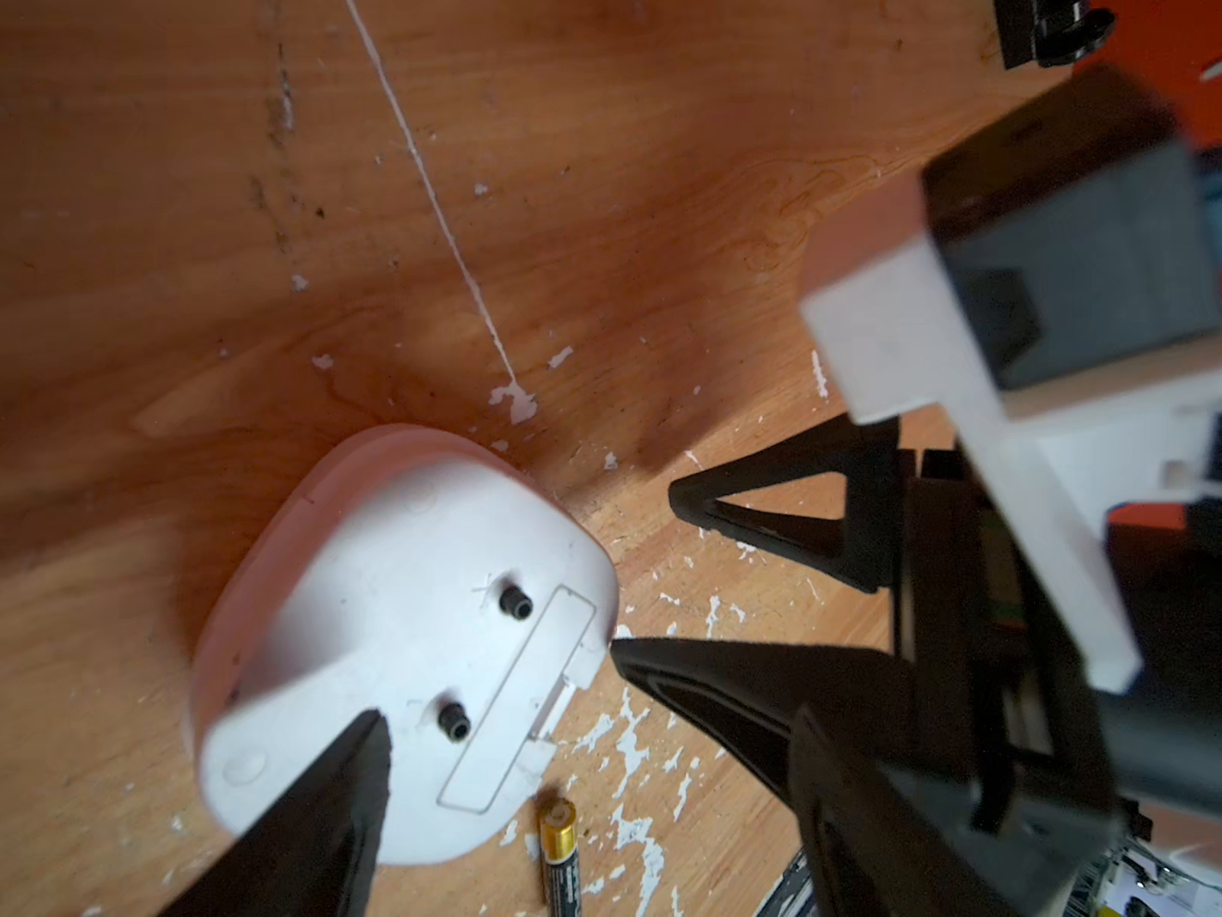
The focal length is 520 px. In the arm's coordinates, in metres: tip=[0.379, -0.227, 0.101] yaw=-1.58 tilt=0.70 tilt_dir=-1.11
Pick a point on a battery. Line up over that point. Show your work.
Battery: at (560, 816)
Spot straight below the gripper: (493, 639)
Gap right in the image ≈ 0.041 m
Gap up in the image ≈ -0.098 m
Image right, in the arm's axes = (cos(yaw), sin(yaw)) = (cos(-1.58), sin(-1.58)) = (-0.009, -1.000)
Image up, in the arm's axes = (-sin(yaw), cos(yaw)) = (1.000, -0.009)
Move = gap right × image right + gap up × image up = 0.041 × (-0.009, -1.000) + (-0.098) × (1.000, -0.009) = (-0.098, -0.040) m
Goal = tip + move = (0.379, -0.227) + (-0.098, -0.040) = (0.281, -0.267) m
Length of the move = √((-0.098)² + (-0.040)²) = 0.106 m
Lined up to begin with (within 0.02 m)? 0.106 ≥ 0.02, so no
